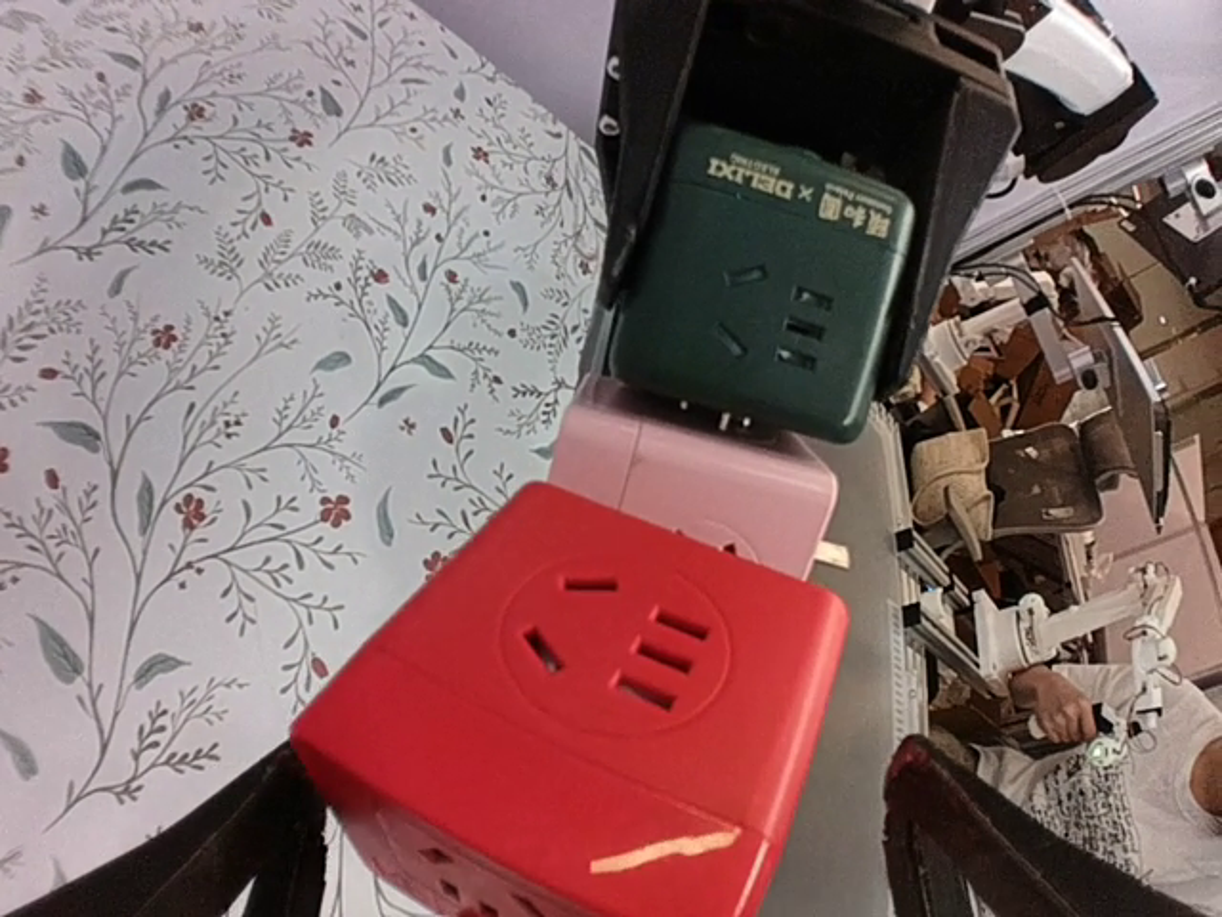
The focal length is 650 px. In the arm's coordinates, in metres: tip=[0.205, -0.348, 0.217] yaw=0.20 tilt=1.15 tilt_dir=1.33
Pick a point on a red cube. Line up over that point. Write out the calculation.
Red cube: at (592, 707)
Going straight down, the gripper lands at: (606, 786)
Error right in the picture ≈ -0.021 m
Error up in the picture ≈ 0.009 m
Picture right, in the arm's axes = (cos(yaw), sin(yaw)) = (cos(0.20), sin(0.20)) = (0.980, 0.199)
Picture up, in the arm's axes = (-sin(yaw), cos(yaw)) = (-0.199, 0.980)
Move = error right × picture right + error up × picture up = -0.021 × (0.980, 0.199) + 0.009 × (-0.199, 0.980) = (-0.022, 0.005) m
Target = tip + move = (0.205, -0.348) + (-0.022, 0.005) = (0.183, -0.343) m
Distance to move = √((-0.022)² + 0.005²) = 0.023 m
Lined up before the move (within 0.02 m)? 0.023 ≥ 0.02, so no
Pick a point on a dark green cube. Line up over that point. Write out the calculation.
Dark green cube: at (783, 287)
Going straight down, the gripper lands at: (606, 786)
Error right in the picture ≈ 0.013 m
Error up in the picture ≈ 0.089 m
Picture right, in the arm's axes = (cos(yaw), sin(yaw)) = (cos(0.20), sin(0.20)) = (0.980, 0.199)
Picture up, in the arm's axes = (-sin(yaw), cos(yaw)) = (-0.199, 0.980)
Move = error right × picture right + error up × picture up = 0.013 × (0.980, 0.199) + 0.089 × (-0.199, 0.980) = (-0.005, 0.090) m
Target = tip + move = (0.205, -0.348) + (-0.005, 0.090) = (0.200, -0.258) m
Distance to move = √((-0.005)² + 0.090²) = 0.090 m
Lined up before the move (within 0.02 m)? 0.090 ≥ 0.02, so no
